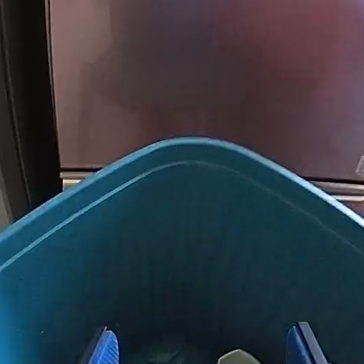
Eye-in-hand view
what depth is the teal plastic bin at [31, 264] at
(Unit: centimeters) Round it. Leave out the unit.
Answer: 20
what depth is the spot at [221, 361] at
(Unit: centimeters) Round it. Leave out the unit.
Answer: 28
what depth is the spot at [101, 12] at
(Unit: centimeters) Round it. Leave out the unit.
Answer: 42
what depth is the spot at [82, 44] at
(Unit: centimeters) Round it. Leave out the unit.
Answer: 45
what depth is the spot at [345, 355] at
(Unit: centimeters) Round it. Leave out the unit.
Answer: 23
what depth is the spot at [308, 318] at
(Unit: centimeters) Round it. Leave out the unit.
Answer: 25
